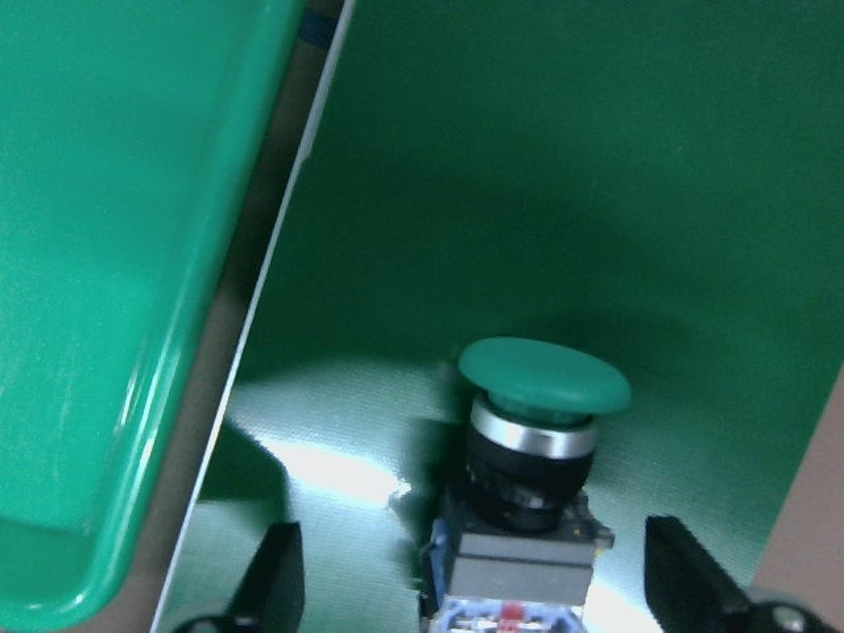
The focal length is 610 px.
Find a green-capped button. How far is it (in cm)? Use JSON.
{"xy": [541, 381], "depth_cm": 14.0}
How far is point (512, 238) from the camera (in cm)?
15.2
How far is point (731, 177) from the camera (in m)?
0.156
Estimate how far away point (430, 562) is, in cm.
14.5
